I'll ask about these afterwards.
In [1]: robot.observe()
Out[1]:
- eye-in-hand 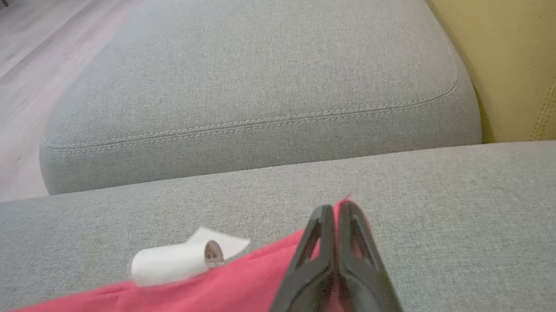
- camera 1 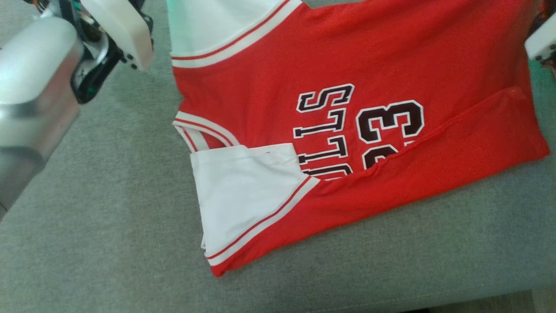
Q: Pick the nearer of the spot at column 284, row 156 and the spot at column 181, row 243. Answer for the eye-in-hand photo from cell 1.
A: the spot at column 181, row 243
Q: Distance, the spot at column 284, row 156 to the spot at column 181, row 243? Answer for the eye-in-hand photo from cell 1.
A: 18.0 centimetres
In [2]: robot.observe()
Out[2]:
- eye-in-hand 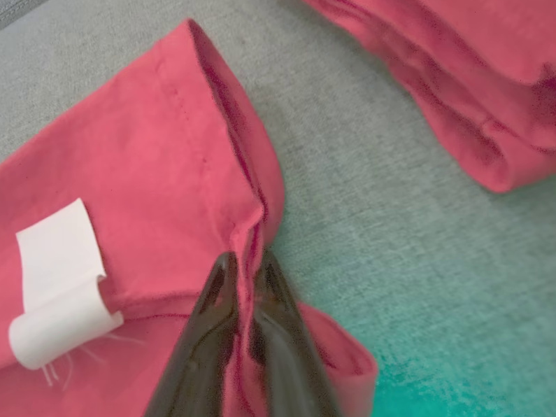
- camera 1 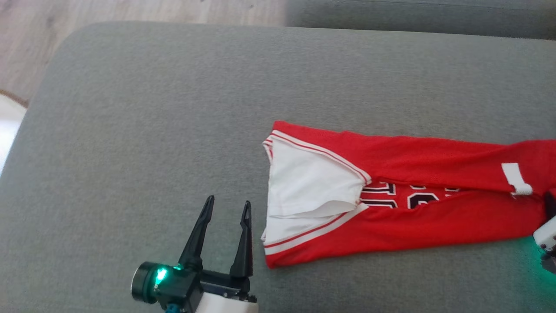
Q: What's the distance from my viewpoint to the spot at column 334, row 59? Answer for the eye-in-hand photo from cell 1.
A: 41.1 centimetres
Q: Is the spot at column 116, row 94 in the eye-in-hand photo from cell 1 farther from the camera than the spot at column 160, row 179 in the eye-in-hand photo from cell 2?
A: yes
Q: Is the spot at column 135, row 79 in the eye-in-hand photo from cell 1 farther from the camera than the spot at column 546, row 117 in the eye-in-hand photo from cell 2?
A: yes
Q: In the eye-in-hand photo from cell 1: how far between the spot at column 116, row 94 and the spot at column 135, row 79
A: 2.9 centimetres
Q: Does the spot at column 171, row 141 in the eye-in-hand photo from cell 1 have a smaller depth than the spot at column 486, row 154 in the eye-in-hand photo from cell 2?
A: no
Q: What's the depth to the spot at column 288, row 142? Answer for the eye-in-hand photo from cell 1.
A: 38.2 centimetres
